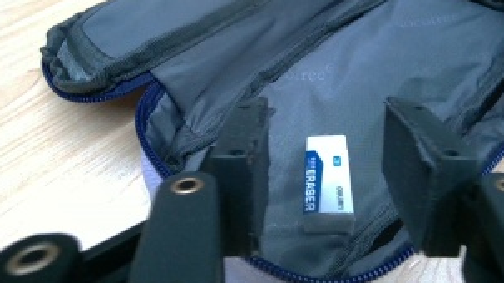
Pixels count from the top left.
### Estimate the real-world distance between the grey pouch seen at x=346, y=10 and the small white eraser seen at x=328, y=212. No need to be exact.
roughly 134mm

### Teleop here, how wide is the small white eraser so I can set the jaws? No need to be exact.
roughly 17mm

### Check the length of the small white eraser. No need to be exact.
roughly 40mm

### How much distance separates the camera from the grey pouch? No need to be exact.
roughly 221mm

